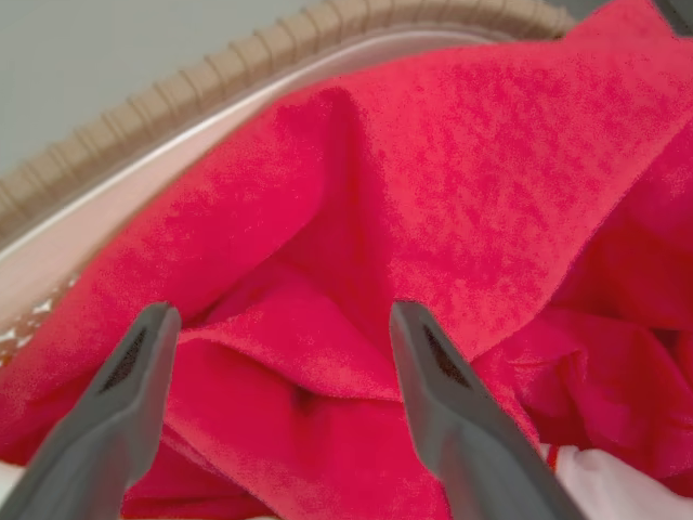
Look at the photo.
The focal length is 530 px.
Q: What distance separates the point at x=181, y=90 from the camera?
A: 12.8 cm from the camera.
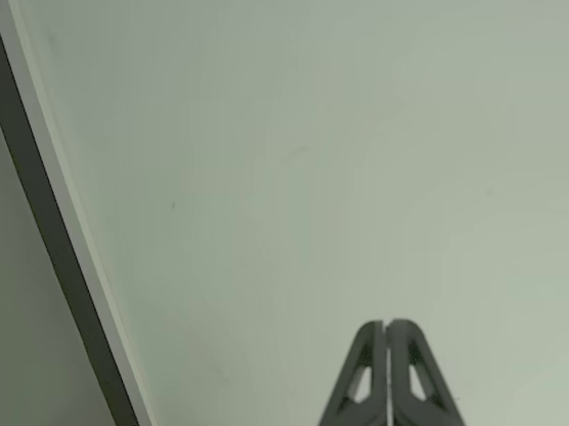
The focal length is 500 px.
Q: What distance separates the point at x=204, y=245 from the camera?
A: 73.3 cm from the camera.
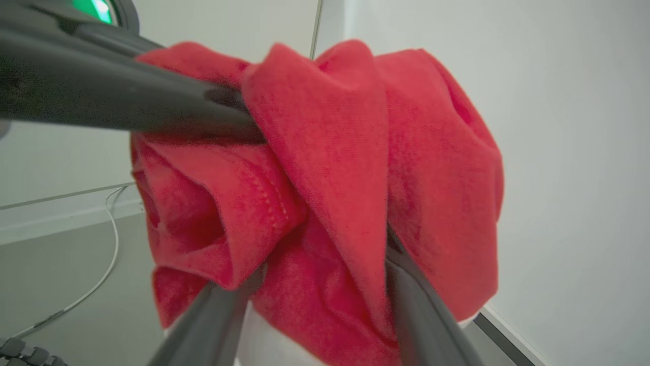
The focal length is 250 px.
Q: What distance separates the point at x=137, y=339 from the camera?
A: 47.5 cm from the camera.
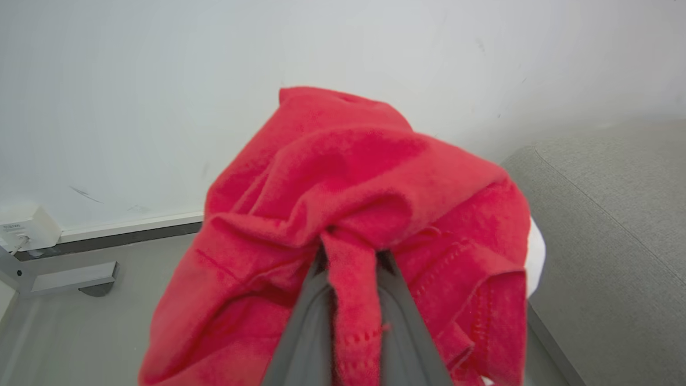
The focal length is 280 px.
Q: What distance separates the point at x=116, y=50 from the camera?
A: 47.8 cm from the camera.
